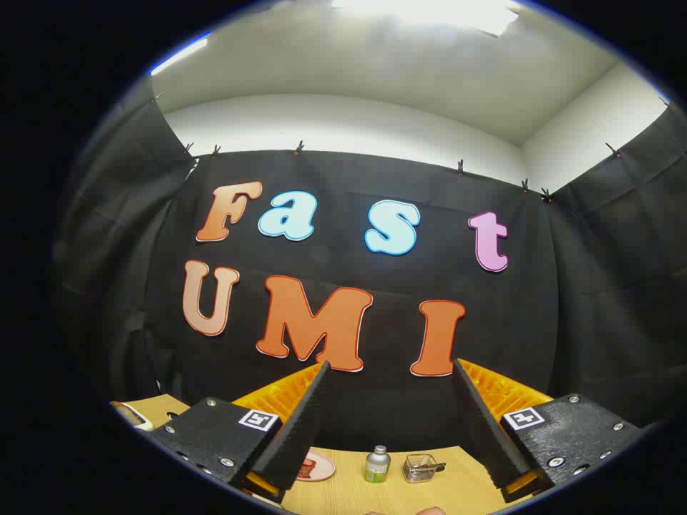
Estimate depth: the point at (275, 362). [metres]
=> 0.678
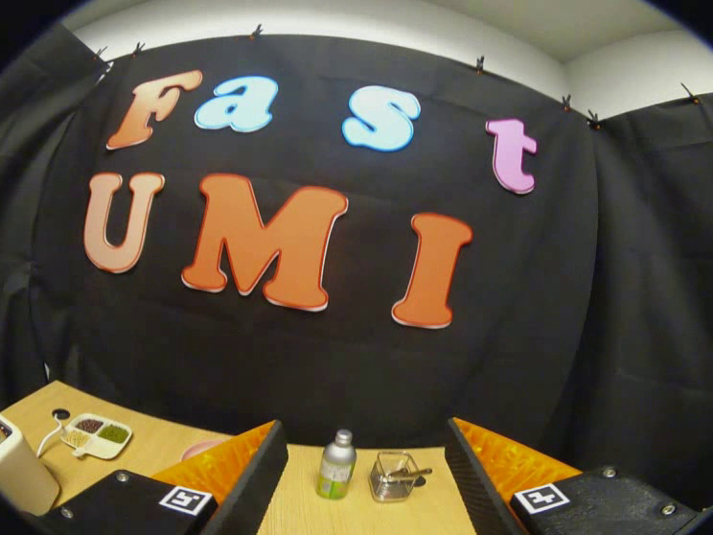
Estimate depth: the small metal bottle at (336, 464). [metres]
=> 0.416
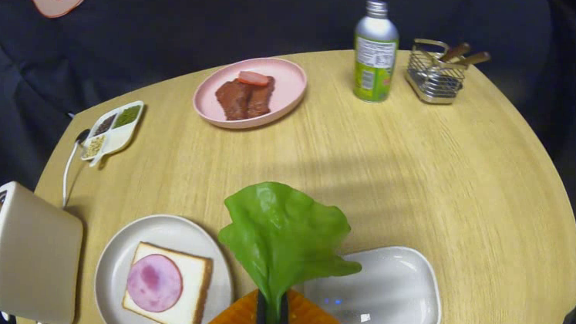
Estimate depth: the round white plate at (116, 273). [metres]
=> 0.243
